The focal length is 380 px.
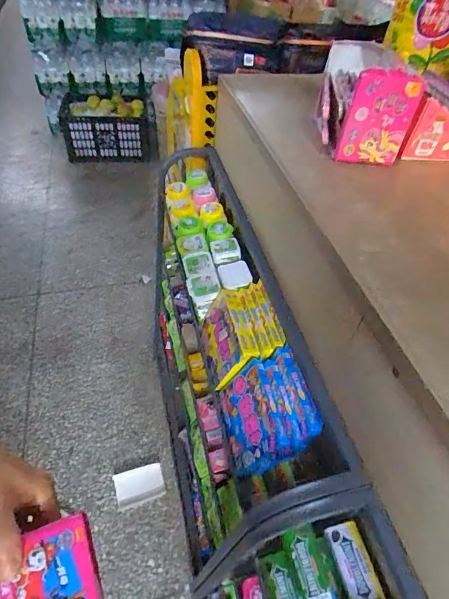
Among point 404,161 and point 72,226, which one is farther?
point 72,226

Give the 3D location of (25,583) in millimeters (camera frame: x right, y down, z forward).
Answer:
(-145, 206, 275)

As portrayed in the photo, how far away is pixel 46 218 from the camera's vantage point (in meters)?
1.721

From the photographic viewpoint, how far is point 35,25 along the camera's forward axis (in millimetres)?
1948

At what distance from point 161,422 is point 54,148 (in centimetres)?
161.9

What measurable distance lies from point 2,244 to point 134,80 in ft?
3.660

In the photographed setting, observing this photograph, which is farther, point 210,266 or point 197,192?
point 197,192

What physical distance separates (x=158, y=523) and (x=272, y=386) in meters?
0.746

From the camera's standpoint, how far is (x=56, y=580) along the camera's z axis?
0.279m

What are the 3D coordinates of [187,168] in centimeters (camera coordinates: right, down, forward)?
(-6.8, -24.3, 70.3)

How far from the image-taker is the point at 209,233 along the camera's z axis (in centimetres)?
59.1

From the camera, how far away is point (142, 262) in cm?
155.9

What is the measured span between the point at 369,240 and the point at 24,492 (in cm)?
37.8

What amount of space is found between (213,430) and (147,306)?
89.6 centimetres

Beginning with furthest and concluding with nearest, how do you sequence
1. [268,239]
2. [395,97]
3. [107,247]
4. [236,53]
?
[107,247], [236,53], [268,239], [395,97]

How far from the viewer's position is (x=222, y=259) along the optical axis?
557 millimetres

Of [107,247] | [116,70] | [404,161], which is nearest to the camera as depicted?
[404,161]

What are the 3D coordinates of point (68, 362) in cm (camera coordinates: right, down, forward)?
(-51.8, 20.8, 125.9)

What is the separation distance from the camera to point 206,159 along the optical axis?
684mm

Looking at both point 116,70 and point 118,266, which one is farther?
point 116,70

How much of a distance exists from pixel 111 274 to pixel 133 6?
4.645ft

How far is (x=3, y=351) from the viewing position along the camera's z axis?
1255mm

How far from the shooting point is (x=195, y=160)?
2.303 ft
